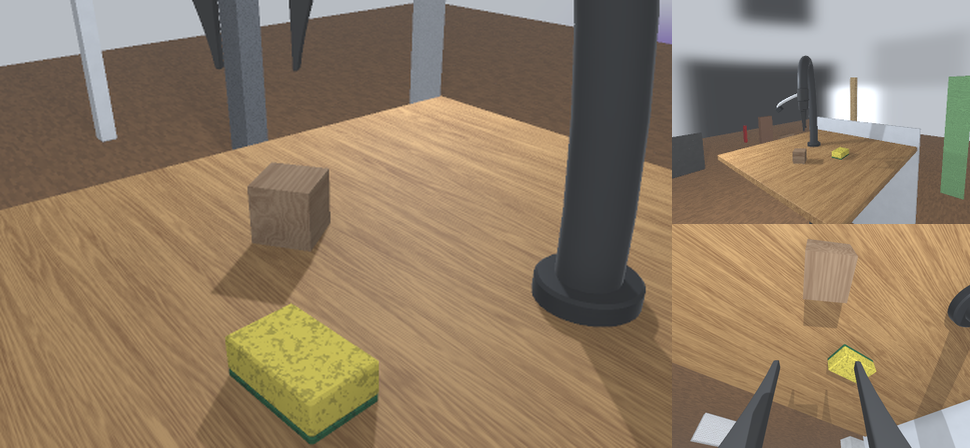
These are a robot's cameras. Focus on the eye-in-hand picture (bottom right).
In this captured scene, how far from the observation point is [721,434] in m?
2.215

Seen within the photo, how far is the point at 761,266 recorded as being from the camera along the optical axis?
10.30 inches

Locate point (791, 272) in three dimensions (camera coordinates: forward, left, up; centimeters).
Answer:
(26.8, 4.7, 10.3)

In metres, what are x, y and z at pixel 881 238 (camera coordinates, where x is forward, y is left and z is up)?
(0.240, -0.087, 0.140)

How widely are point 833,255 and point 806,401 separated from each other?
46.1 centimetres

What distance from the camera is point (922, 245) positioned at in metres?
0.247

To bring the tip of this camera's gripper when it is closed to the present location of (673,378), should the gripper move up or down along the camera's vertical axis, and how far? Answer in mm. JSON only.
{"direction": "down", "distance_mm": 408}

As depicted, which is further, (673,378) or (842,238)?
(673,378)

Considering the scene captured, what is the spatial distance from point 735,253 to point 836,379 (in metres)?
0.364

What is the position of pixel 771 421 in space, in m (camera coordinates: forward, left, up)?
(2.446, 0.727, -1.246)

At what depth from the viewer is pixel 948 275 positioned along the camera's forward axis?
27.7 centimetres

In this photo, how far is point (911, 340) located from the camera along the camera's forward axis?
370 mm

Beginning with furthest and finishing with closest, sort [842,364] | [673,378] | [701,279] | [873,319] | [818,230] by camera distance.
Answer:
[673,378] > [842,364] > [873,319] > [701,279] > [818,230]

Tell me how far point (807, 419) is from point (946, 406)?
2.188m

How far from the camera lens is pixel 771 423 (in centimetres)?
249.8

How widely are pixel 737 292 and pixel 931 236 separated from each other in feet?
1.032

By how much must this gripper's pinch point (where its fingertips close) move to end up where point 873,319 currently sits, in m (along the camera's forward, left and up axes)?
(0.185, -0.106, 0.058)

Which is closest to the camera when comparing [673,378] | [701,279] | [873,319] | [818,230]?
[818,230]

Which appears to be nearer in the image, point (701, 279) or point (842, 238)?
point (842, 238)

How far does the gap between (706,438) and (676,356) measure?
236.4cm

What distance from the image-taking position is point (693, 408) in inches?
85.07

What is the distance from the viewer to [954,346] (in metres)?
0.386

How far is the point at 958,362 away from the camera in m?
0.424

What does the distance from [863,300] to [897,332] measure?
4.58 inches

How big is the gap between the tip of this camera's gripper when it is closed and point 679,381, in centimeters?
226.2

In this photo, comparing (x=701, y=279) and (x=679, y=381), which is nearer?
(x=701, y=279)

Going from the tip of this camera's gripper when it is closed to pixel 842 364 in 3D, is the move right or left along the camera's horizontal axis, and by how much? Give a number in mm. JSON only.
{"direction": "right", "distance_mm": 49}
